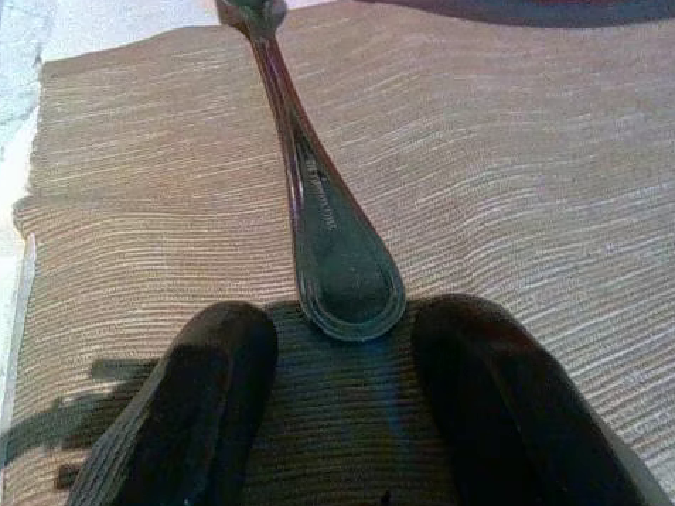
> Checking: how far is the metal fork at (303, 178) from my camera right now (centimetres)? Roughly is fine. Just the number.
14
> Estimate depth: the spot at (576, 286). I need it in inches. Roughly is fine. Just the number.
5
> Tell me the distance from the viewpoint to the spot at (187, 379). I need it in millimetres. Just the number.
73
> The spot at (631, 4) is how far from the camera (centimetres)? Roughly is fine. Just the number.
19
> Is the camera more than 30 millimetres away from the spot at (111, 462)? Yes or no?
Yes.
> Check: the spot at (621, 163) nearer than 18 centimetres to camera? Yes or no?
Yes.
